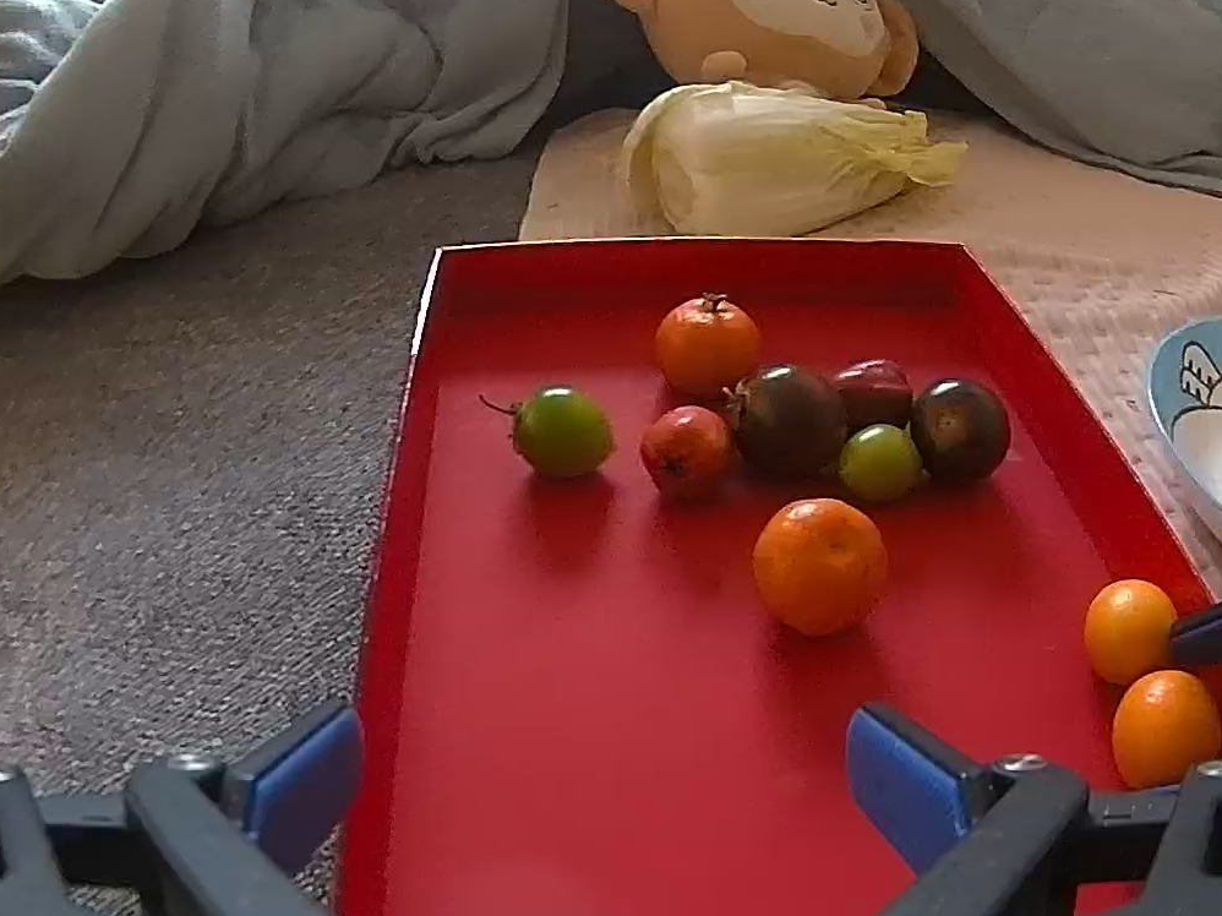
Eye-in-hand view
Q: To bring the larger dimpled orange located at (819, 563) to the middle of the view, should the image content be dragged right or left?
A: left
Q: Treated as a south-up map, would the plush monkey lie to the north of the leafy pale cabbage?
A: no
Q: Suppose someone stood far beyond both objects, looking straight back toward the camera. Which would be nearer to them, the larger dimpled orange located at (819, 563) or the plush monkey?
A: the plush monkey
Q: If the larger dimpled orange located at (819, 563) were pushed to the left in the image, would it end up nearer the photo's centre?
A: yes
Q: If a ripple spread out evenly in all directions from the camera, which object would it pass first, the larger dimpled orange located at (819, 563) or the plush monkey?
A: the larger dimpled orange
Q: Suppose you stand behind the camera facing the same way. Which shoulder, left or right, is the pale blue bowl located at (1205, 404) farther from?
A: left
